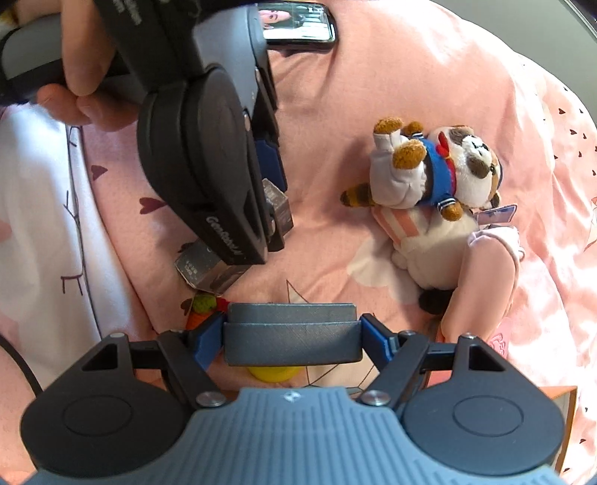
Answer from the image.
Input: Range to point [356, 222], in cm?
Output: 23.1 centimeters
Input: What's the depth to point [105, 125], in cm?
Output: 9.0 centimeters
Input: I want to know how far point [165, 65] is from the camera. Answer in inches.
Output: 2.1 inches
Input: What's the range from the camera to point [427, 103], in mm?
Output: 174 millimeters
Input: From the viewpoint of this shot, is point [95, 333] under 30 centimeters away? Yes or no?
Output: yes
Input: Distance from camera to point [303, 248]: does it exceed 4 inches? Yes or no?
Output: yes
